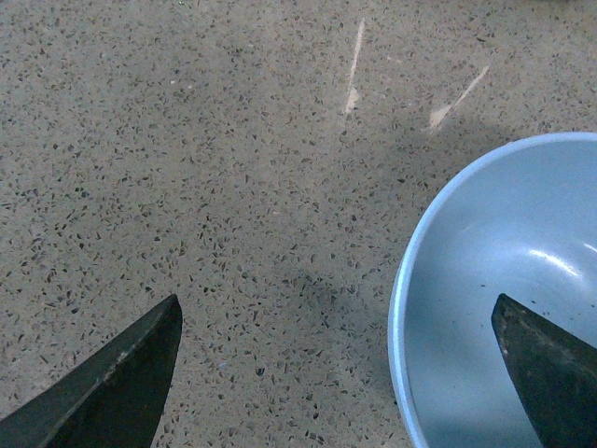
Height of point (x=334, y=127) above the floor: 0.0 centimetres
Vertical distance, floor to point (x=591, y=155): 5.4 centimetres
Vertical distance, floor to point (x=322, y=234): 0.0 centimetres
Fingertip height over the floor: 5.3 centimetres
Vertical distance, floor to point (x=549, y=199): 2.9 centimetres
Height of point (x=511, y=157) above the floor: 5.7 centimetres
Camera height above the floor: 15.6 centimetres
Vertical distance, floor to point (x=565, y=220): 1.9 centimetres
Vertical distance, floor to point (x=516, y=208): 2.3 centimetres
